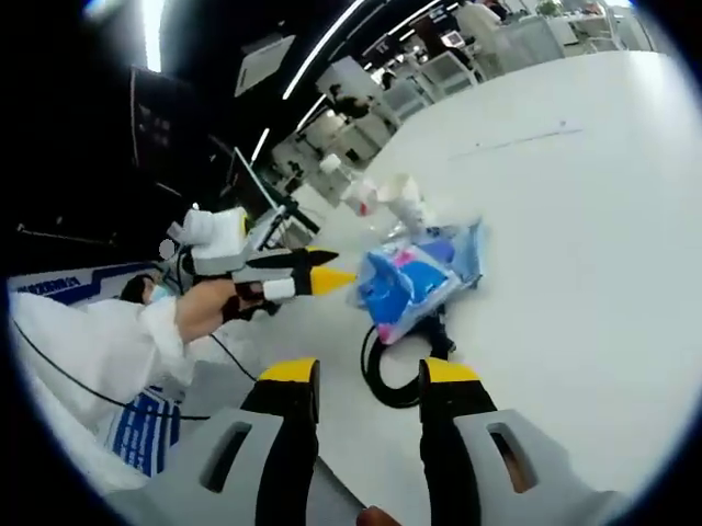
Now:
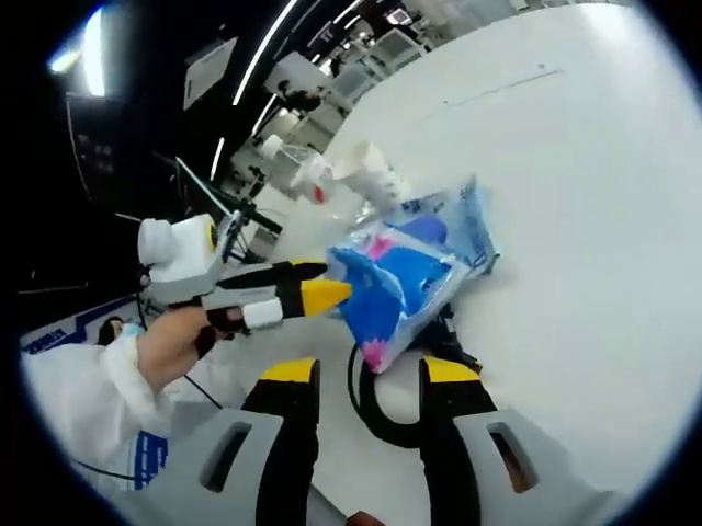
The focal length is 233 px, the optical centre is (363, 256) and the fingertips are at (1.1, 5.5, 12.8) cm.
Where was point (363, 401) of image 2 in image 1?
[371, 370]
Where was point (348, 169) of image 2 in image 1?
[390, 194]
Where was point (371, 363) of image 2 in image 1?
[382, 337]
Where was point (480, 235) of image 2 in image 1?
[474, 260]
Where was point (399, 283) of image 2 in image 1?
[413, 285]
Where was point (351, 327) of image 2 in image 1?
[372, 313]
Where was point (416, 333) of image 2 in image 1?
[417, 321]
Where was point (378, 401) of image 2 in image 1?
[382, 375]
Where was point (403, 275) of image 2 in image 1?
[416, 280]
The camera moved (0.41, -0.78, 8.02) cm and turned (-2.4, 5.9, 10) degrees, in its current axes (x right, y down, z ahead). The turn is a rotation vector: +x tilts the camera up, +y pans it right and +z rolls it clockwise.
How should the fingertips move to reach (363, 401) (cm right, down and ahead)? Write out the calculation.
Match in image 1: (371, 370)
Lens distortion: too large to triangulate
Depth by eye: about 17.7 cm
Right of the camera: about 0.0 cm
Down from the camera: about 12.9 cm
Offset = (right, down, depth) - fingertips = (0.0, 12.9, 17.7) - (1.1, 5.5, 12.8) = (-1.1, 7.4, 4.9) cm
Between the fingers? no
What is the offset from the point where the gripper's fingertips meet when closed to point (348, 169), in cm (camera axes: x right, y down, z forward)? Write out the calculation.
Match in image 1: (390, 194)
Lens distortion: too large to triangulate
Depth by eye: about 28.2 cm
Right of the camera: about -2.0 cm
Down from the camera: about -11.2 cm
Offset = (right, down, depth) - fingertips = (-2.0, -11.2, 28.2) - (1.1, 5.5, 12.8) = (-3.1, -16.7, 15.4) cm
Between the fingers? no
